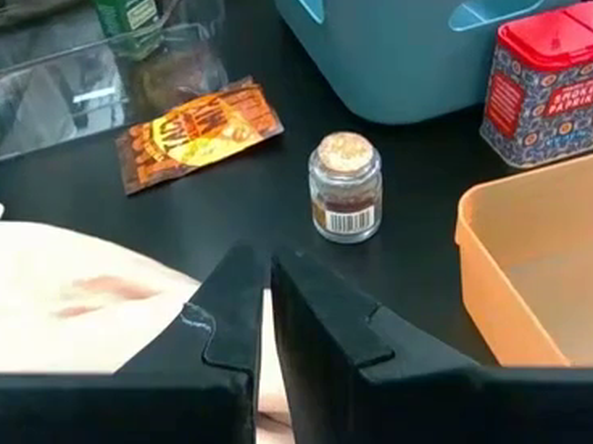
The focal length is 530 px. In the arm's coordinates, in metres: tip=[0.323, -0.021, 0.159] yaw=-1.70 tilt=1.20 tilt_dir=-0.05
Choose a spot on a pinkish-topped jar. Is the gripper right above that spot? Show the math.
Pinkish-topped jar: pixel (345, 184)
Where the gripper would land: below the picture
Offset right in the picture ≈ 0.031 m
Offset up in the picture ≈ 0.136 m
Picture right, in the arm's axes = (cos(yaw), sin(yaw)) = (cos(-1.70), sin(-1.70)) = (-0.129, -0.992)
Picture up, in the arm's axes = (-sin(yaw), cos(yaw)) = (0.992, -0.129)
Move = offset right × picture right + offset up × picture up = 0.031 × (-0.129, -0.992) + 0.136 × (0.992, -0.129) = (0.131, -0.048) m
Goal = tip + move = (0.323, -0.021) + (0.131, -0.048) = (0.454, -0.069) m
Distance to move = √(0.131² + (-0.048)²) = 0.140 m
Lined up (within 0.02 m)? 0.140 ≥ 0.02, so no
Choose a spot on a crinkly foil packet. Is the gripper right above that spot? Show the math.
Crinkly foil packet: pixel (200, 132)
Where the gripper would land: below the picture
Offset right in the picture ≈ -0.061 m
Offset up in the picture ≈ 0.246 m
Picture right, in the arm's axes = (cos(yaw), sin(yaw)) = (cos(-1.70), sin(-1.70)) = (-0.129, -0.992)
Picture up, in the arm's axes = (-sin(yaw), cos(yaw)) = (0.992, -0.129)
Move = offset right × picture right + offset up × picture up = -0.061 × (-0.129, -0.992) + 0.246 × (0.992, -0.129) = (0.252, 0.029) m
Goal = tip + move = (0.323, -0.021) + (0.252, 0.029) = (0.575, 0.008) m
Distance to move = √(0.252² + 0.029²) = 0.254 m
Lined up (within 0.02 m)? 0.254 ≥ 0.02, so no
